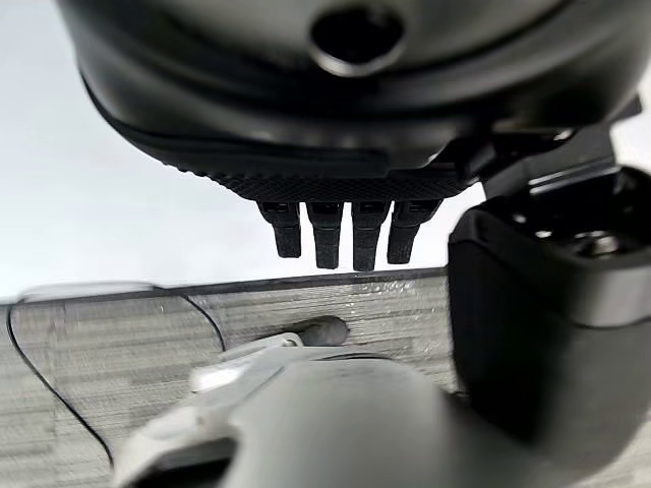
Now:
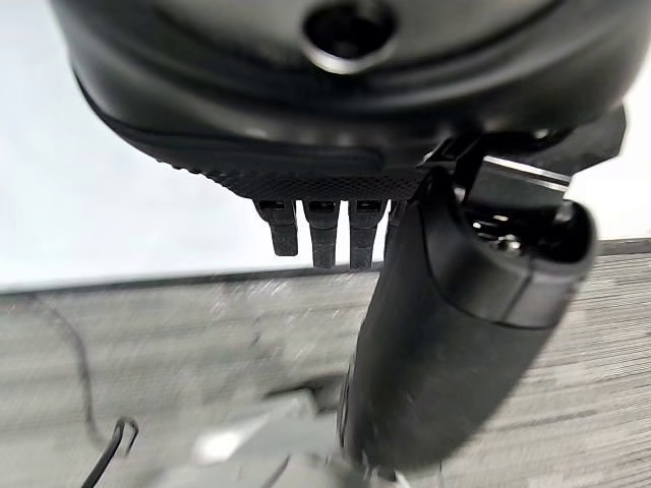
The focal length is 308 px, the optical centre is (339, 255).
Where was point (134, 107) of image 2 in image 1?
on the gripper
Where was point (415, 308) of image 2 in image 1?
on the gripper
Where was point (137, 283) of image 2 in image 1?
[283, 288]
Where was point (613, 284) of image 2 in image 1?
out of view
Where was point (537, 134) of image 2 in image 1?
on the gripper
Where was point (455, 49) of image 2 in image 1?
on the gripper
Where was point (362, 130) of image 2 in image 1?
on the gripper
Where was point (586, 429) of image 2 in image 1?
out of view
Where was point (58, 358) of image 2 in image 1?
[217, 358]
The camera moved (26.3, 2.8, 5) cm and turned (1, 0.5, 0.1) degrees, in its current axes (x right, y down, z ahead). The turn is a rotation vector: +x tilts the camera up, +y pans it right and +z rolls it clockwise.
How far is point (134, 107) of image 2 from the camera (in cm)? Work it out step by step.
Match in image 1: it moves with the camera, so can't triangulate
Depth by eye ≈ 6.2 cm
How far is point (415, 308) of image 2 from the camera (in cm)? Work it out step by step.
Match in image 1: it moves with the camera, so can't triangulate
Depth by eye ≈ 6.3 cm
